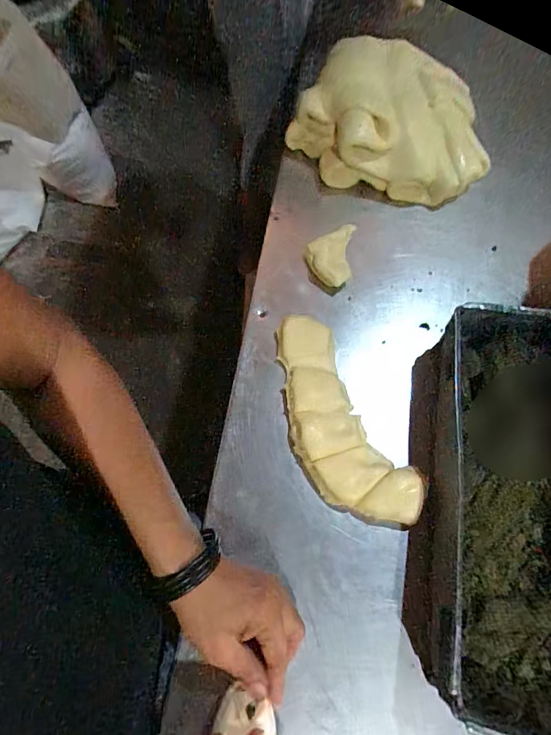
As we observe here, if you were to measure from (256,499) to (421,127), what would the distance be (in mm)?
505

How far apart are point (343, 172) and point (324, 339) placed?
252mm

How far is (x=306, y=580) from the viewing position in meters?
0.382

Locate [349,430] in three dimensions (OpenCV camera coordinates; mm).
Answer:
(75, 64, 419)

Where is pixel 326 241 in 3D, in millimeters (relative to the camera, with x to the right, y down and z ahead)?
(63, -158, 518)

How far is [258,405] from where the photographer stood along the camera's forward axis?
0.450 m

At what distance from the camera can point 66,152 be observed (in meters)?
1.488

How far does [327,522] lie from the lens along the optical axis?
400mm

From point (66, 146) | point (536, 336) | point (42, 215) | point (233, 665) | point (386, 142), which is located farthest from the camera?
point (42, 215)

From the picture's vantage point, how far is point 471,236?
53.6 cm

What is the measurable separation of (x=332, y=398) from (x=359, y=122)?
0.336 metres

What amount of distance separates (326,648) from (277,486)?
0.473 ft

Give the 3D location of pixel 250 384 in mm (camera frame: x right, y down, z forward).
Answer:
(-28, 19, 458)

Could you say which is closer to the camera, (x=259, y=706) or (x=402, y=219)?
(x=259, y=706)

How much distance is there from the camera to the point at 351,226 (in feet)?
1.692

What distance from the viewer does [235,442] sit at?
432 millimetres

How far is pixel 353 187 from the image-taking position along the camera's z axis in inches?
22.02

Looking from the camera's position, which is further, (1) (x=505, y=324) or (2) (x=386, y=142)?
(2) (x=386, y=142)

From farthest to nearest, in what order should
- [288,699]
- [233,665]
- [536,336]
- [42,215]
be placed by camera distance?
1. [42,215]
2. [536,336]
3. [288,699]
4. [233,665]

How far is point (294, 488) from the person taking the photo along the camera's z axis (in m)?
0.413

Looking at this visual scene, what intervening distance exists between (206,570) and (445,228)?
0.484 meters

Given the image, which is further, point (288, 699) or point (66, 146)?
point (66, 146)

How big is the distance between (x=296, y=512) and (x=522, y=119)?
0.656m
